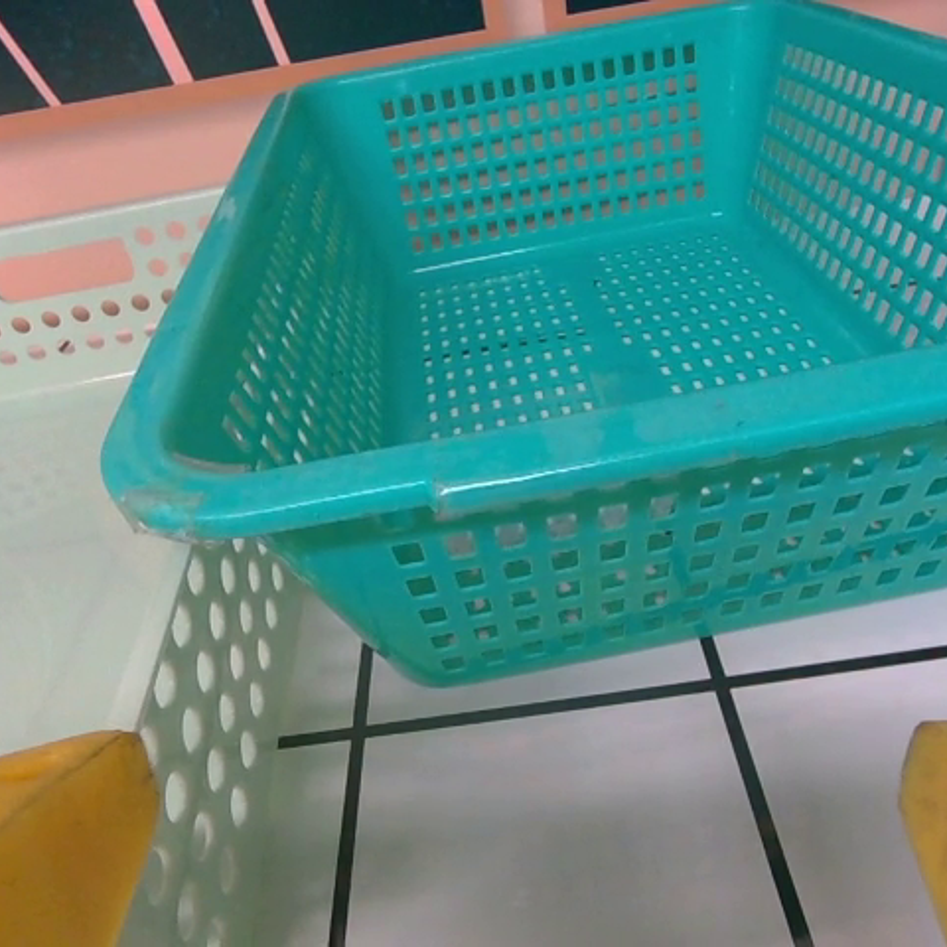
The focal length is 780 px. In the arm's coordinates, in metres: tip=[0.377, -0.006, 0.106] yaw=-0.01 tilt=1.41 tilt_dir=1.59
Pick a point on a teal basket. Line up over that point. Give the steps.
Teal basket: pixel (661, 330)
Spot straight below the gripper: below the image
Error right in the image ≈ 0.054 m
Error up in the image ≈ 0.270 m
Image right, in the arm's axes = (cos(yaw), sin(yaw)) = (cos(-0.01), sin(-0.01)) = (1.000, -0.010)
Image up, in the arm's axes = (-sin(yaw), cos(yaw)) = (0.010, 1.000)
Move = error right × image right + error up × image up = 0.054 × (1.000, -0.010) + 0.270 × (0.010, 1.000) = (0.057, 0.269) m
Goal = tip + move = (0.377, -0.006) + (0.057, 0.269) = (0.434, 0.263) m
Distance to move = √(0.057² + 0.269²) = 0.275 m
Lined up before the move (within 0.02 m)? 0.275 ≥ 0.02, so no
